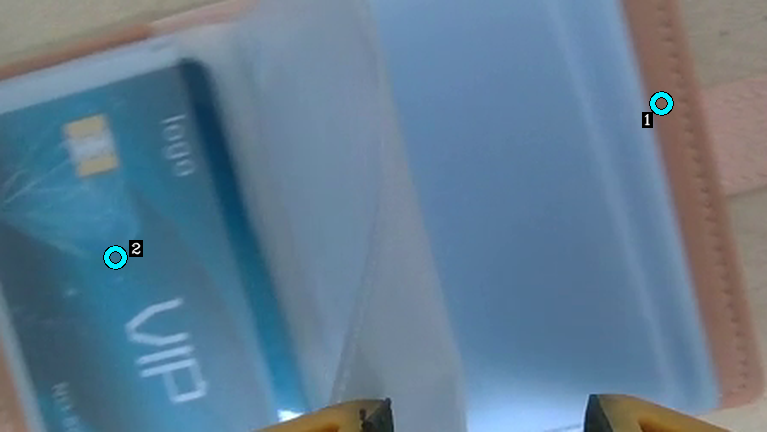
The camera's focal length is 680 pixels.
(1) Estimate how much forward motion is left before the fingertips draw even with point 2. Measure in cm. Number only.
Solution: 4.4
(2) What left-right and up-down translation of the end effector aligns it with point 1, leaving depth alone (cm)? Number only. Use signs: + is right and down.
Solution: (+3.4, -2.6)
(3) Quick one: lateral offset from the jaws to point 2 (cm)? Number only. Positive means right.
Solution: -7.6
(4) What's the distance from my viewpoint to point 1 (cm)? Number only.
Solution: 13.4
